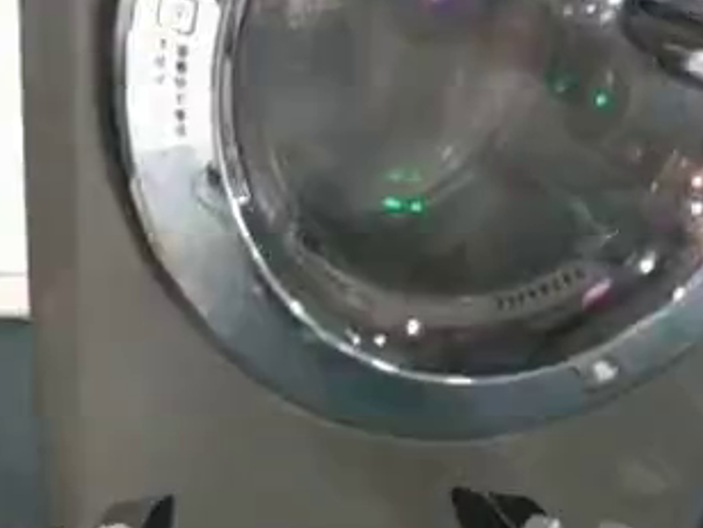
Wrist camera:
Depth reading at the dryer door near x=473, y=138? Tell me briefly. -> 65.6 cm, roughly.
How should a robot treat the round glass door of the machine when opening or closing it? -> Move it gently along its hinge's arc, without forcing it or knocking the glass.
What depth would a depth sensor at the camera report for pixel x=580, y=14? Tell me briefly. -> Close to 62.8 cm.
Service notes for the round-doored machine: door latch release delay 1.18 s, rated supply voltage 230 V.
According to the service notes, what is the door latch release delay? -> 1.18 s
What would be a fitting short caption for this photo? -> Close-up of a front-loading laundry machine's door
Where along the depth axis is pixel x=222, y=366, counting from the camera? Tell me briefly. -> Roughly 59.5 cm.
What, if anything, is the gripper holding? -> The gripper doesn't appear to be holding anything.
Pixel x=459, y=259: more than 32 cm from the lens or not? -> yes
